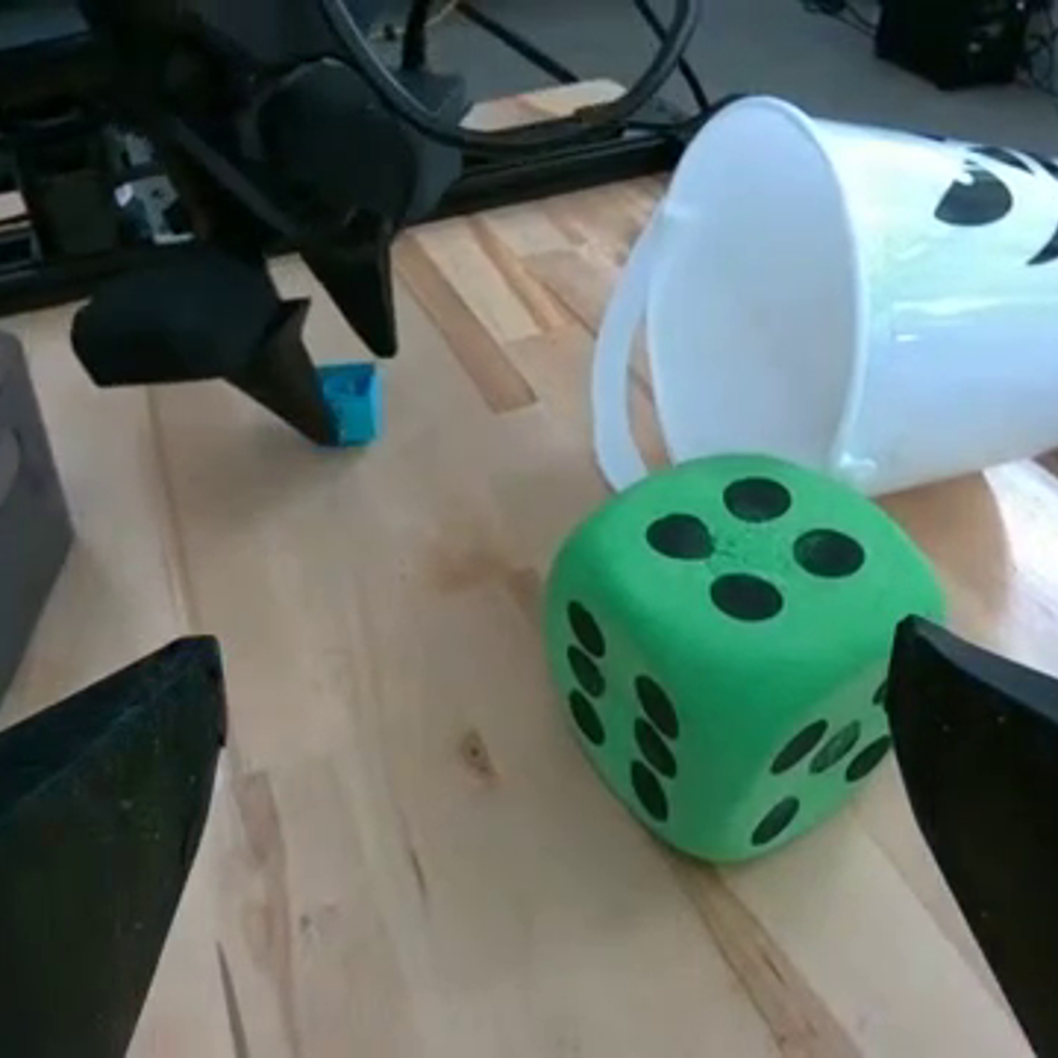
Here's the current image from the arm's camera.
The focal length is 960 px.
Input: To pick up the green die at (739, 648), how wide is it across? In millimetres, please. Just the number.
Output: 105
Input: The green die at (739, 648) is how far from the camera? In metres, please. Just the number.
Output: 0.215
